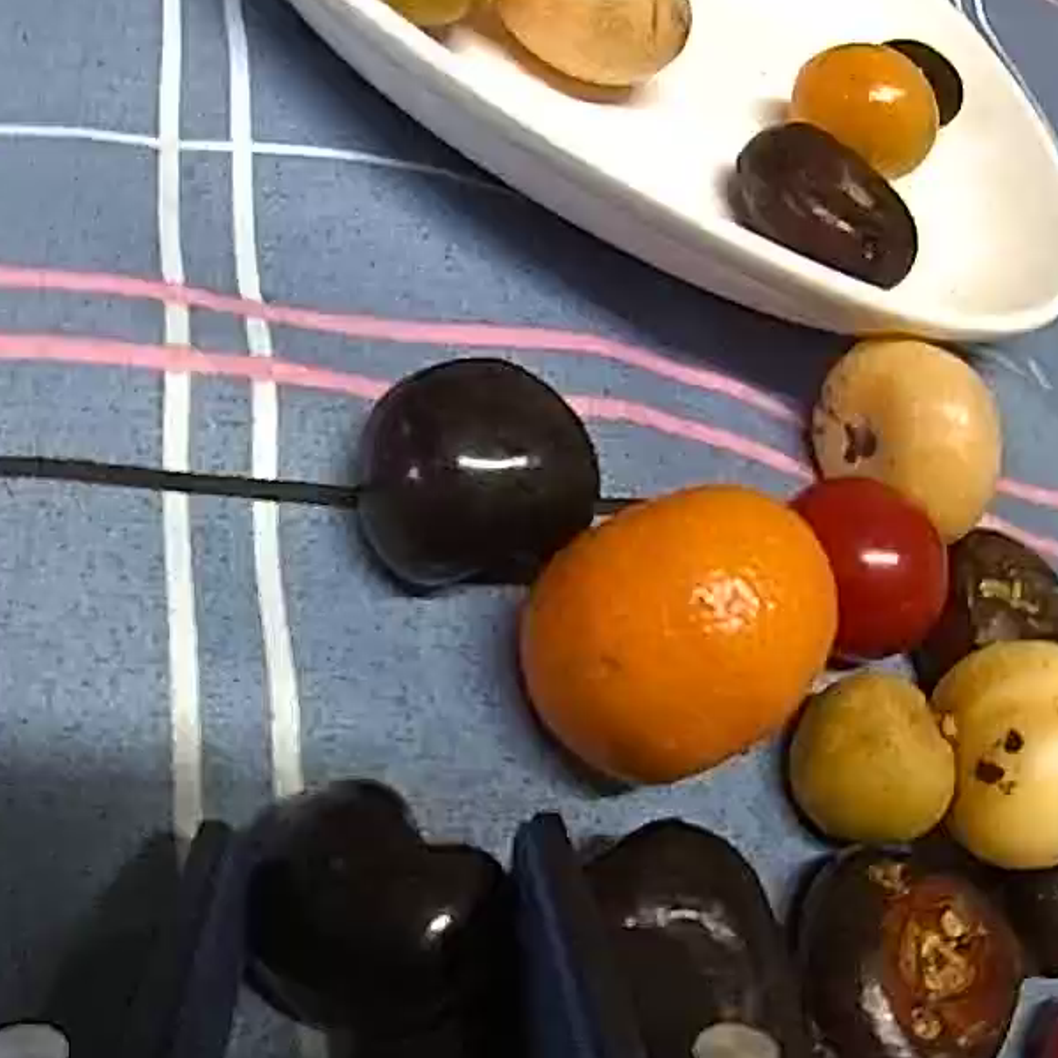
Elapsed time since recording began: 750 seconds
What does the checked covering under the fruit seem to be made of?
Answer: Woven fabric
To grasp the round orange at (677, 633), what opening width is needed? No need to be exact.
Answer: The round orange at (677, 633): about 0.04m.
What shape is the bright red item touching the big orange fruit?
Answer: It is round, like a small ball.
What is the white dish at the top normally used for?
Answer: Holding or serving food
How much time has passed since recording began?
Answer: 750 seconds
depth from camera for the round orange at (677, 633)
No need to be exact.
Answer: Estimated at 0.13m.
